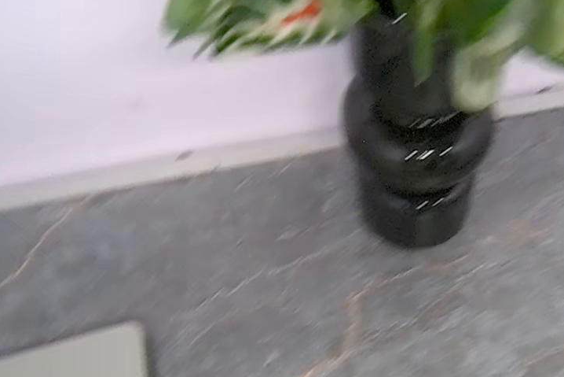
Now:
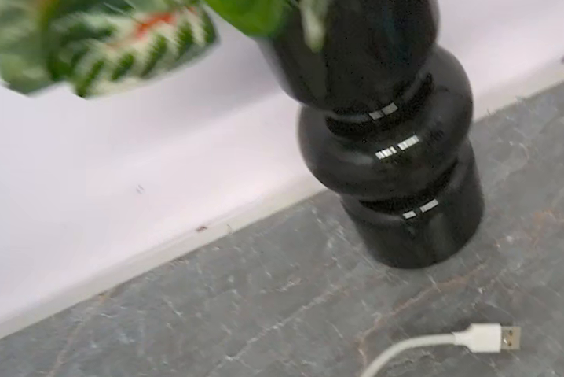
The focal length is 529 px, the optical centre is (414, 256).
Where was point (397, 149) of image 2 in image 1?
[427, 156]
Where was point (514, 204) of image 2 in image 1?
[493, 211]
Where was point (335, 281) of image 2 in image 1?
[330, 242]
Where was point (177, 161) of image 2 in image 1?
[184, 88]
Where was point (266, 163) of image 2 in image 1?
[268, 111]
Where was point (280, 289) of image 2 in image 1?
[276, 237]
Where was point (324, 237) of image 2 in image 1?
[321, 198]
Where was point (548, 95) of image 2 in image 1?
[530, 122]
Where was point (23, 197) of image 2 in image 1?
[16, 84]
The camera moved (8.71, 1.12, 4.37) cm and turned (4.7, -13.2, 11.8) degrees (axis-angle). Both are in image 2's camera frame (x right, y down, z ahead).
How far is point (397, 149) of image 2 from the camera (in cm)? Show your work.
Match in image 1: (427, 156)
Lens distortion: small, but non-square pixels can throw off triangulation
Estimated depth ~ 27.8 cm
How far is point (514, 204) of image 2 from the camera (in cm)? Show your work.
Match in image 1: (493, 211)
Lens distortion: small
With the camera's turn undone = (493, 211) rotated by (-4.7, 13.2, -11.8) degrees = (616, 224)
Disparity in x = 616 - 514 = 102 px
Pixels from centre = 616 - 414 = 202 px
Depth = (focal length * move right - pixels from centre * move ahead) / disparity = (529 * 8.71 - 202 * 4.37) / 102 = (4607.59 - 882.74) / 102 = 3724.85 / 102 = 36.5 cm
